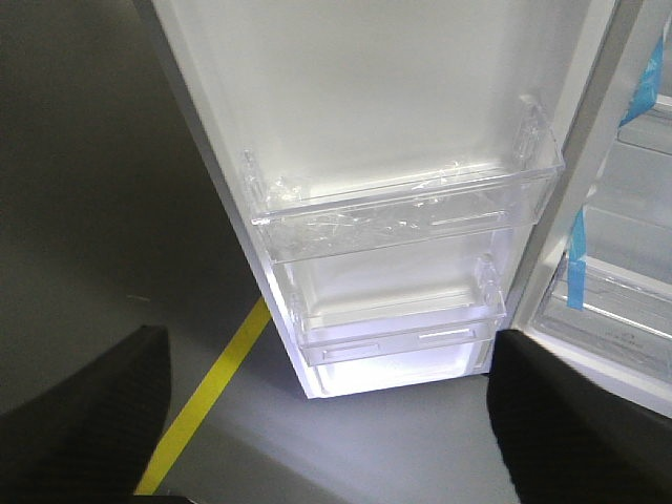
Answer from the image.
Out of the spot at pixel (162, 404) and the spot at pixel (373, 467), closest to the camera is the spot at pixel (162, 404).
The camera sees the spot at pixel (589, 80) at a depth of four hundred fifty-two millimetres.
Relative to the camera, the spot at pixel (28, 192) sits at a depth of one thousand six hundred fourteen millimetres.
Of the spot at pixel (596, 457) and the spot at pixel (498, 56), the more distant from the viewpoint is the spot at pixel (498, 56).
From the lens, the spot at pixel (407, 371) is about nine hundred eighteen millimetres away.
